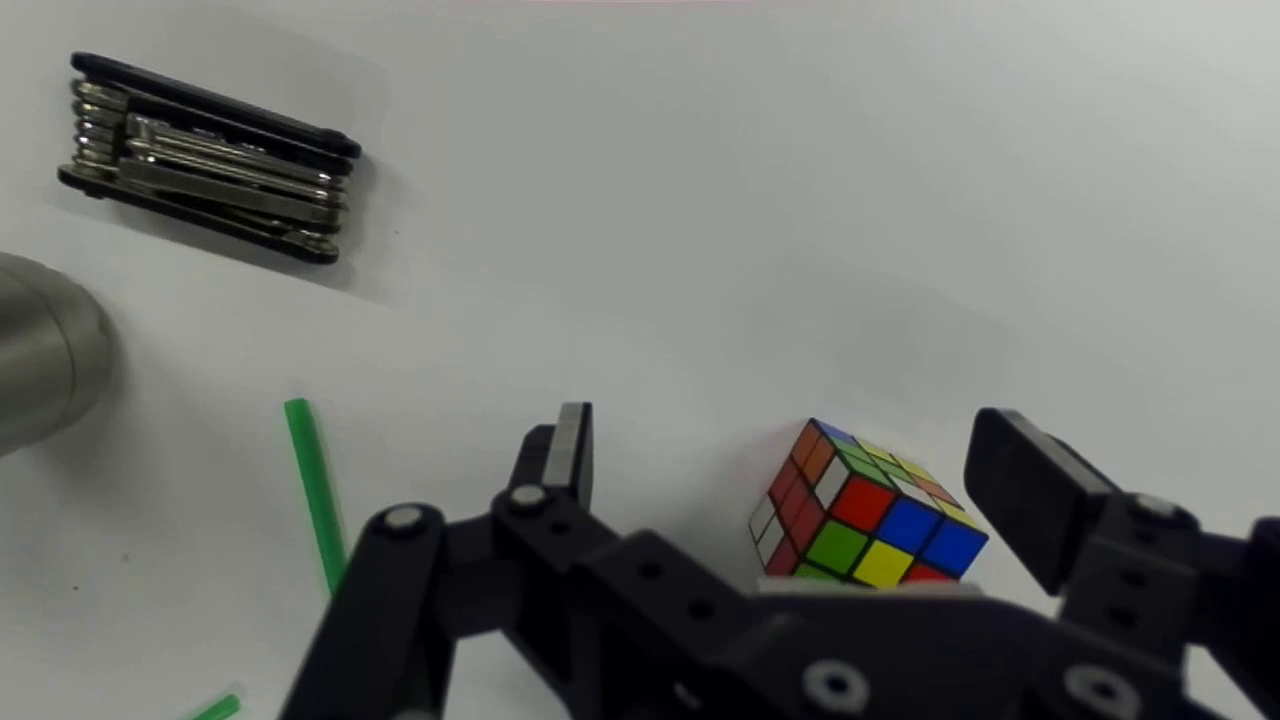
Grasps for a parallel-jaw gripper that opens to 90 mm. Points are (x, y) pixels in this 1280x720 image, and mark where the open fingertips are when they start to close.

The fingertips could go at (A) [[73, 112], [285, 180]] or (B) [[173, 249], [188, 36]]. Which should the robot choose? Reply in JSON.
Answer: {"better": "B", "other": "finger_hits_object"}

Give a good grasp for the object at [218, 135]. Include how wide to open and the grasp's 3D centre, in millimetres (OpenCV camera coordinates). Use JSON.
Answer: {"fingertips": [[215, 252], [245, 66]], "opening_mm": 65, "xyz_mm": [-139, -68, 238]}

